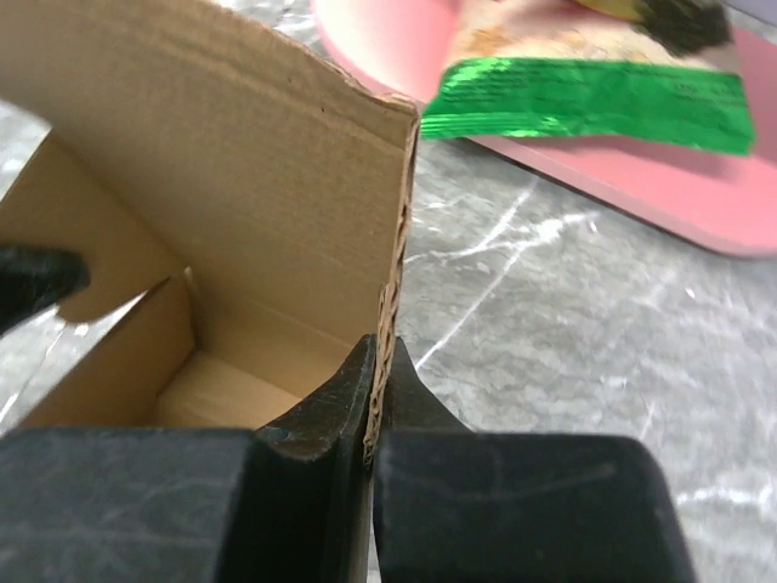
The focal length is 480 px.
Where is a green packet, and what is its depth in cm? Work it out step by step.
Location: (538, 67)
Opposite edges: (448, 62), (740, 78)
Size in pixels = √((740 − 448)² + (78 − 62)²) = 292 px
Physical size ≈ 15.1 cm
Depth = focal length × physical size ÷ size in pixels = 480 × 15.1 ÷ 292 = 24.8 cm
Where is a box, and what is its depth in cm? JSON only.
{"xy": [268, 236], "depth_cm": 14.0}
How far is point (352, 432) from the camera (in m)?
0.076
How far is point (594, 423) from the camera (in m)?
0.278
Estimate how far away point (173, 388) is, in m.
0.248
